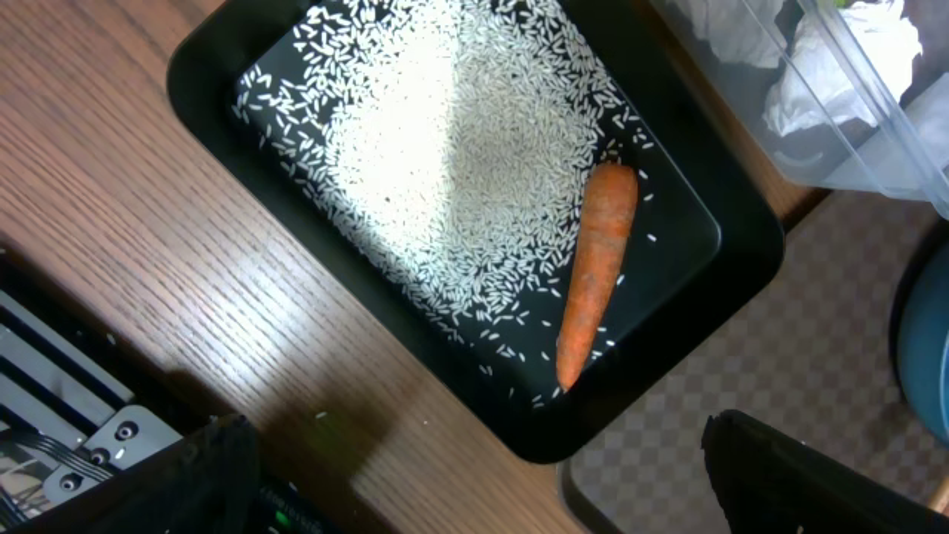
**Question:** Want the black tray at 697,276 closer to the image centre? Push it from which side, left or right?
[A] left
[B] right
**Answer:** B

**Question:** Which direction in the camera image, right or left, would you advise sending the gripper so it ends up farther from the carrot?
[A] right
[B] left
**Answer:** B

